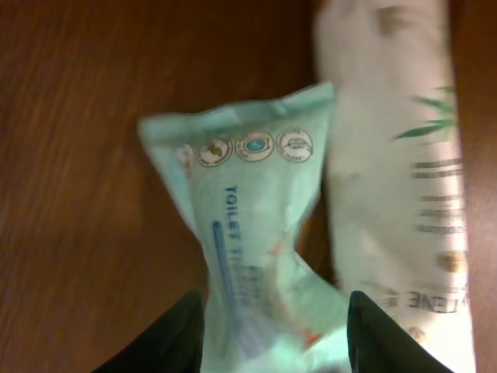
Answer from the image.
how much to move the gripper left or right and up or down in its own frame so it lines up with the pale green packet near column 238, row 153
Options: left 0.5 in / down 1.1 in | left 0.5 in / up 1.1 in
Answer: left 0.5 in / up 1.1 in
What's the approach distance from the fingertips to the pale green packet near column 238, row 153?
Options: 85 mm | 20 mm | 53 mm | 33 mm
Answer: 53 mm
